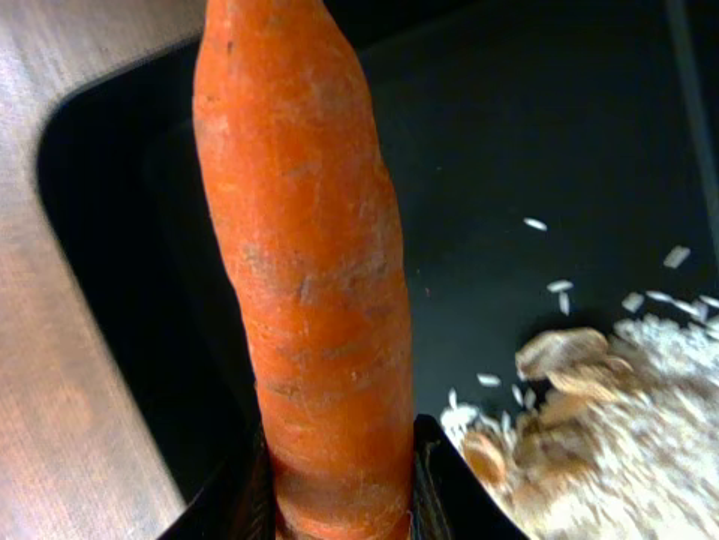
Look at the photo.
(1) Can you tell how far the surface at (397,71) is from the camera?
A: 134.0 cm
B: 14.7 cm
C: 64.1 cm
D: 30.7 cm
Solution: B
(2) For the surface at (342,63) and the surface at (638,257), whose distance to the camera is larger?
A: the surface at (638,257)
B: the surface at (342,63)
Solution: A
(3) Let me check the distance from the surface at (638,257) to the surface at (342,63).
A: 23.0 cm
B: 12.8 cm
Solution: B
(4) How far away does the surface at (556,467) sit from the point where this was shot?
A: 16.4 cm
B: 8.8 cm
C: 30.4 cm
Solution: A
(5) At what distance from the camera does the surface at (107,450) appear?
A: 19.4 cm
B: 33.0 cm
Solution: A
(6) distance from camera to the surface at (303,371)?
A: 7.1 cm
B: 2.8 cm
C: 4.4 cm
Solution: A
